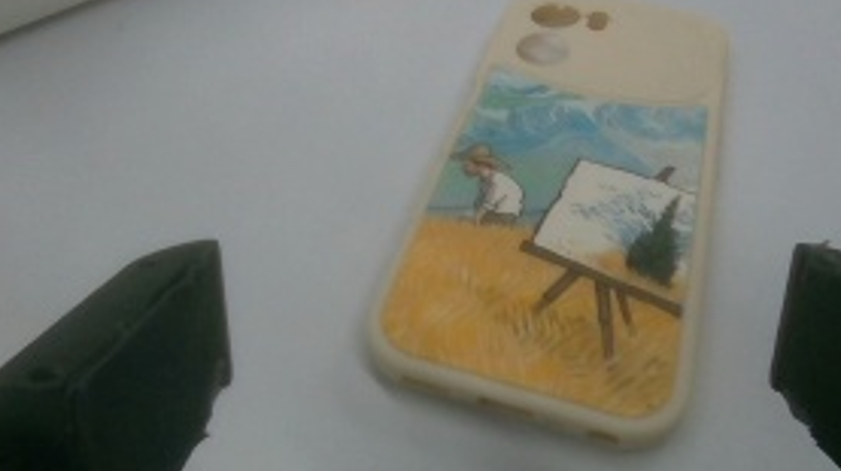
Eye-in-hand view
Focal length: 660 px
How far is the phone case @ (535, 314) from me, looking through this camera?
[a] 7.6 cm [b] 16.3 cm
b
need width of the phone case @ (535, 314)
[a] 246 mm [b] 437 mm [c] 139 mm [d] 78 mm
d
